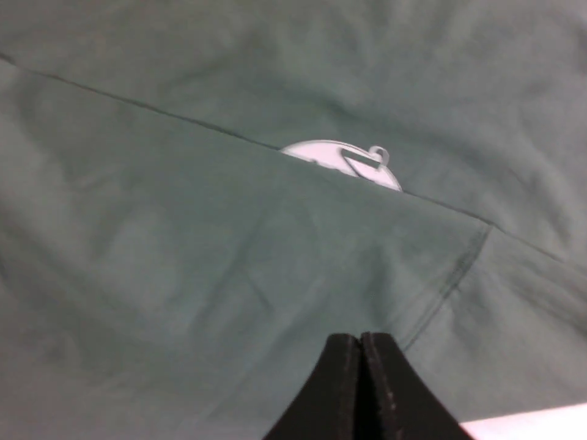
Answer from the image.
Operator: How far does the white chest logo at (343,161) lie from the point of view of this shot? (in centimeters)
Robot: approximately 26.1 centimeters
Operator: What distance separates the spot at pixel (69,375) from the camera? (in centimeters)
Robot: approximately 25.6 centimeters
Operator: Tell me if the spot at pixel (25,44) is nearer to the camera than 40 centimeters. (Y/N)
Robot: Y
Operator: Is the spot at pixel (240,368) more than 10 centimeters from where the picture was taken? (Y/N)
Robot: Y
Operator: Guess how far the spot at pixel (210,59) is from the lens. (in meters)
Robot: approximately 0.269 meters
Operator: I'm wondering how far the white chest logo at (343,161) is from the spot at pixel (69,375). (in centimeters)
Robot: approximately 15.6 centimeters
